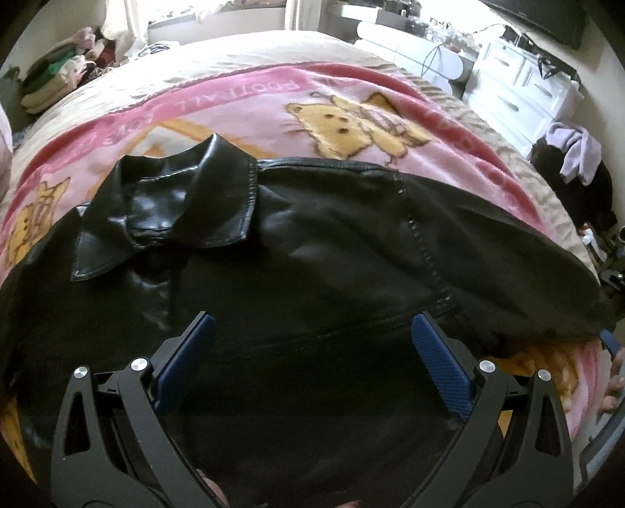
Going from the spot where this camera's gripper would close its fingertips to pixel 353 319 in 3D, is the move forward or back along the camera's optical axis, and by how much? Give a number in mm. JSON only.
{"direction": "forward", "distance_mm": 22}

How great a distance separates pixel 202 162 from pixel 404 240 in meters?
0.187

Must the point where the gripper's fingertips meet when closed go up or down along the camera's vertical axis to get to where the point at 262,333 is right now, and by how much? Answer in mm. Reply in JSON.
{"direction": "down", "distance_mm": 21}

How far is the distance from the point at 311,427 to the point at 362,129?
332 mm

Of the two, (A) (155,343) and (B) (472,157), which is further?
(B) (472,157)

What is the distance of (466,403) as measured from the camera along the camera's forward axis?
53 millimetres

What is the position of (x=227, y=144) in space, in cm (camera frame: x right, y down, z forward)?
(-8.5, -10.5, 21.5)

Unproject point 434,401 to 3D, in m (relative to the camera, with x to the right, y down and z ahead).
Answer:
(0.082, 0.102, 0.123)

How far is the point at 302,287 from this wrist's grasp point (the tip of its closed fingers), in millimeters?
35

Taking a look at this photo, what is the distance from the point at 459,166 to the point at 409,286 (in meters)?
0.213

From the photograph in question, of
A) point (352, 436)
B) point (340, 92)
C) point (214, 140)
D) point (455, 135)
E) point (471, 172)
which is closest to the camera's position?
point (352, 436)

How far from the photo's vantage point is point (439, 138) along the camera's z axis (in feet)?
1.010

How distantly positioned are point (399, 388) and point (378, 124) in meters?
0.329

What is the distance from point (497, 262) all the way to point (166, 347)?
0.234 m

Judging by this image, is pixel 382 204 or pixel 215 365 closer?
pixel 215 365

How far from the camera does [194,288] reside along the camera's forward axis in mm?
161

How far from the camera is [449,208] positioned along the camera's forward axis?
18.8 cm

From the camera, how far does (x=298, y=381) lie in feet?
0.438

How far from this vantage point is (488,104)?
2.713 feet

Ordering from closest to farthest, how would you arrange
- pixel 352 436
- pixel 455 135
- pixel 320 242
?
pixel 352 436
pixel 320 242
pixel 455 135

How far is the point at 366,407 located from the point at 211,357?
10.5 centimetres

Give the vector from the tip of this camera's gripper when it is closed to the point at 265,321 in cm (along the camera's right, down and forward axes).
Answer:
(-3.1, 1.3, 2.3)

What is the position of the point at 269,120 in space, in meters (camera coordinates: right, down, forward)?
(-0.059, -0.177, 0.294)

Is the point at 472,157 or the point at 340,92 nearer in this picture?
the point at 472,157

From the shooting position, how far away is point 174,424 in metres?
0.107

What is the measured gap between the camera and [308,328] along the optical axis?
15.1 centimetres

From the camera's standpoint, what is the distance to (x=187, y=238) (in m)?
0.171
